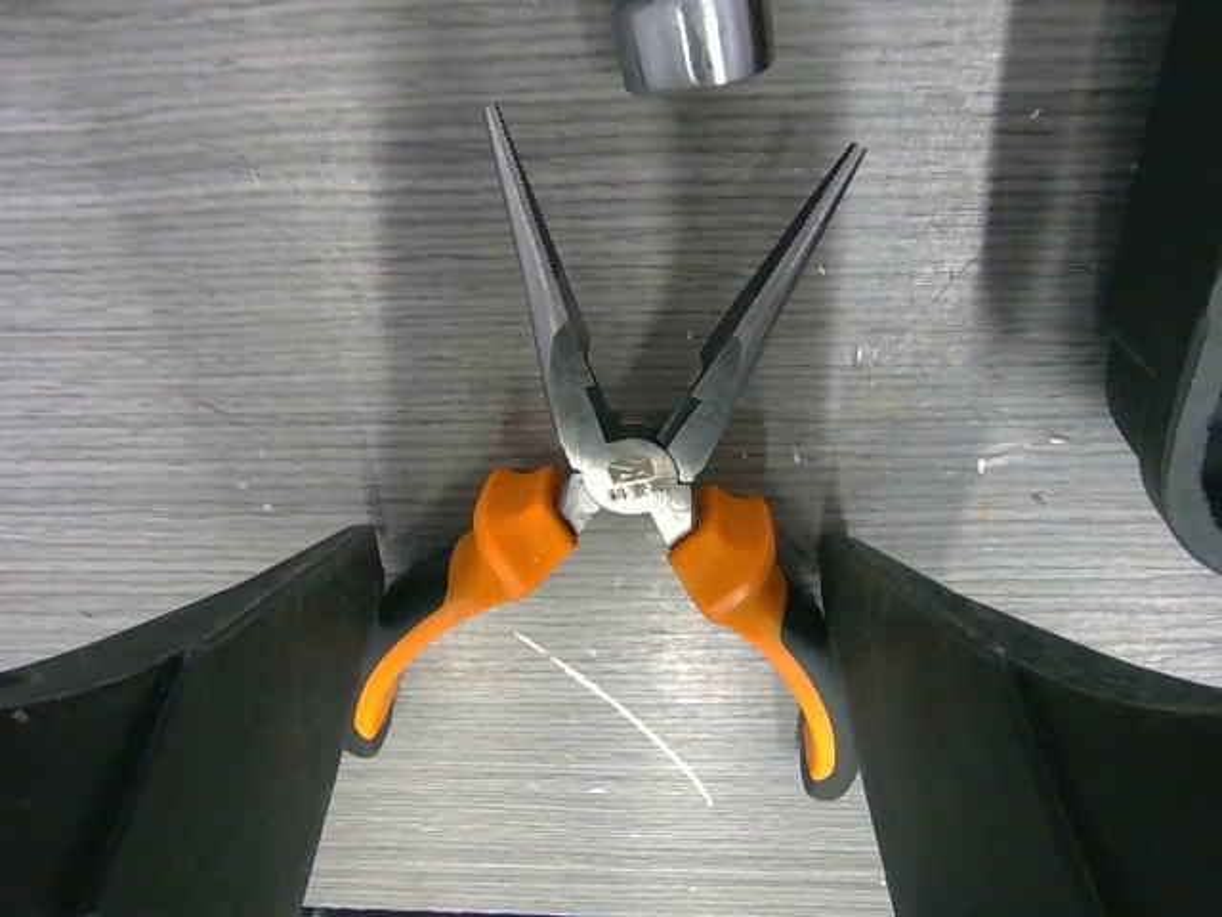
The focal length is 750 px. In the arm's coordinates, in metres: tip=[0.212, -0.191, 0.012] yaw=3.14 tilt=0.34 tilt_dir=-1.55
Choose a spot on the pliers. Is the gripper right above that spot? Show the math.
Pliers: at (625, 469)
Going straight down, the gripper lands at: (600, 540)
Offset right in the picture: about 0.004 m
Offset up in the picture: about 0.029 m
Picture right, in the arm's axes = (cos(yaw), sin(yaw)) = (cos(3.14), sin(3.14)) = (-1.000, 0.002)
Picture up, in the arm's axes = (-sin(yaw), cos(yaw)) = (-0.002, -1.000)
Move = offset right * picture right + offset up * picture up = 0.004 * (-1.000, 0.002) + 0.029 * (-0.002, -1.000) = (-0.004, -0.029) m
Goal = tip + move = (0.212, -0.191) + (-0.004, -0.029) = (0.208, -0.220) m
Length of the move = sqrt((-0.004)^2 + (-0.029)^2) = 0.029 m
Lined up (within 0.02 m)? 0.029 >= 0.02, so no
